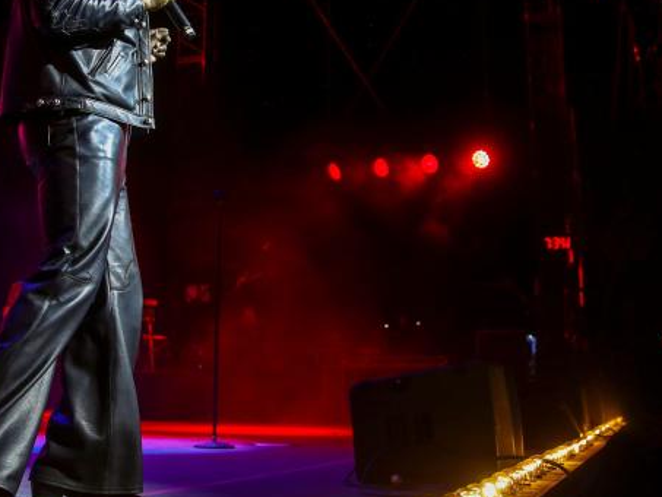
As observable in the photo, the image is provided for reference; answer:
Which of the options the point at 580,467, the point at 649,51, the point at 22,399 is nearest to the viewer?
the point at 22,399

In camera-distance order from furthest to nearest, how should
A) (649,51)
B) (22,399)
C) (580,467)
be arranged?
(649,51) → (580,467) → (22,399)

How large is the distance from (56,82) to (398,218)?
9.91 meters

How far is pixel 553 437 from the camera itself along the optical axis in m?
4.80

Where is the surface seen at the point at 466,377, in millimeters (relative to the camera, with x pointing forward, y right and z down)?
(3157, 452, 431)

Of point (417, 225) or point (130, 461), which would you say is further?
point (417, 225)

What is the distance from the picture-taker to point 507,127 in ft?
36.7

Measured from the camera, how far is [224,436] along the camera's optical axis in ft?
20.9

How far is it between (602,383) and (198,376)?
415 cm

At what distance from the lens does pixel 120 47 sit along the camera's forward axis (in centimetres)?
223

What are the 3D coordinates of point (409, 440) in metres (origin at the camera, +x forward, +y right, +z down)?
(3.11, 0.26, 0.63)

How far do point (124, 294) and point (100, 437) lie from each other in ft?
1.15

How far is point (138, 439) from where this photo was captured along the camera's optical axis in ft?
7.40

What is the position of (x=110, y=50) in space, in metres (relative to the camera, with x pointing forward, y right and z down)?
(2.20, -0.56, -0.50)

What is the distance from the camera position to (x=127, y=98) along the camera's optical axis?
7.32ft

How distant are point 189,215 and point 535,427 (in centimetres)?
742

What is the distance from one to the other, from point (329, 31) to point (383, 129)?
4.77 ft

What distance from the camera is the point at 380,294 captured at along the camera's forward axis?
12.1m

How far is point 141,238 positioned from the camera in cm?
1194

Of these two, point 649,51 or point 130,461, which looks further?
point 649,51

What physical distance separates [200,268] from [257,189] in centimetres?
134

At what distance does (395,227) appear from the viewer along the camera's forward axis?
470 inches
